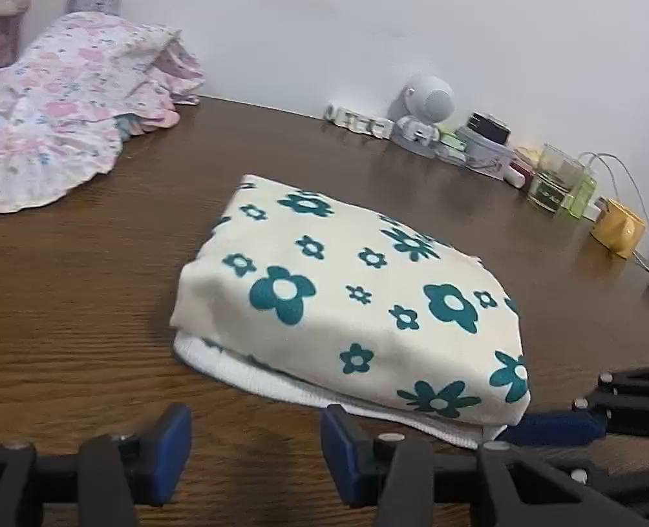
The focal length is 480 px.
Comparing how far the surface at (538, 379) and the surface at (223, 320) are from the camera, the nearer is the surface at (223, 320).
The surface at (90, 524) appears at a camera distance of 0.060 meters.
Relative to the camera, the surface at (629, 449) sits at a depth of 0.277 meters.
